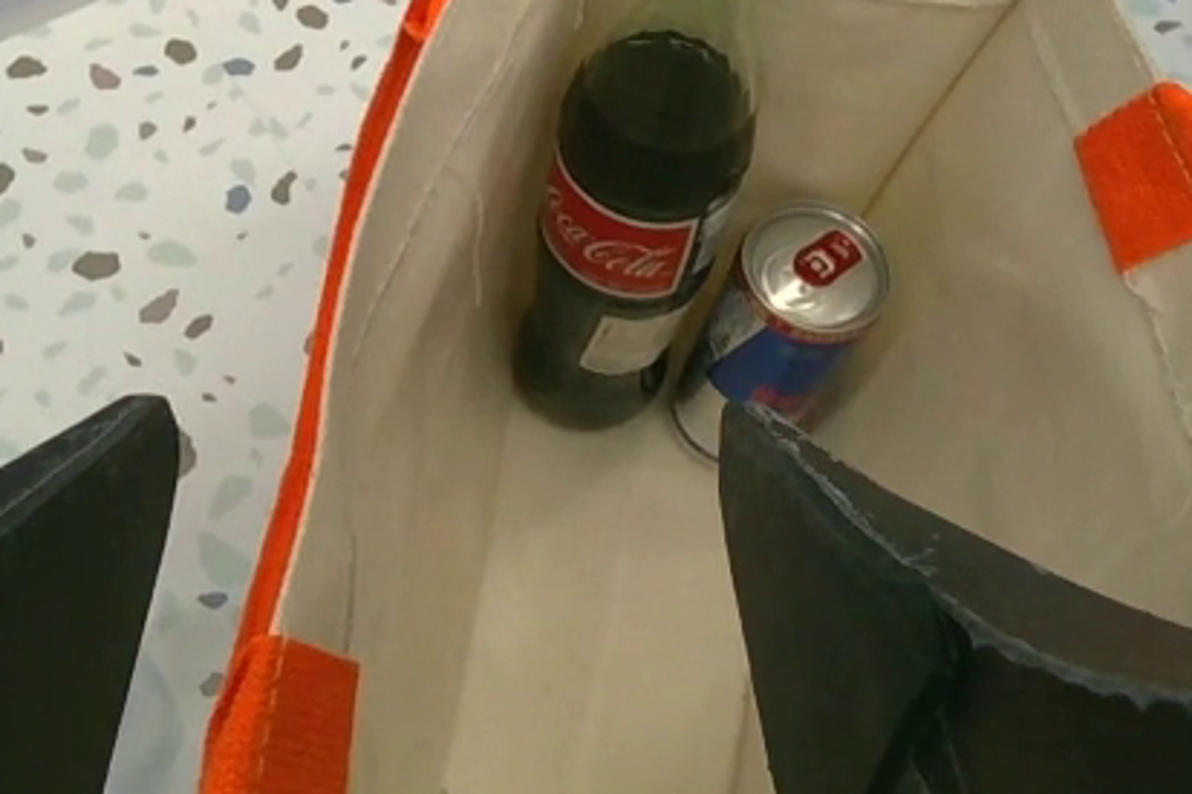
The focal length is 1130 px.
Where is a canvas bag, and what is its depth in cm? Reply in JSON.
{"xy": [483, 717], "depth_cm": 42.2}
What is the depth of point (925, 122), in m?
0.362
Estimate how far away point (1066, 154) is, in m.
0.295
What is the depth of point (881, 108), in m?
0.352
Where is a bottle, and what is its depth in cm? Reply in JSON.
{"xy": [656, 119], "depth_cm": 32.2}
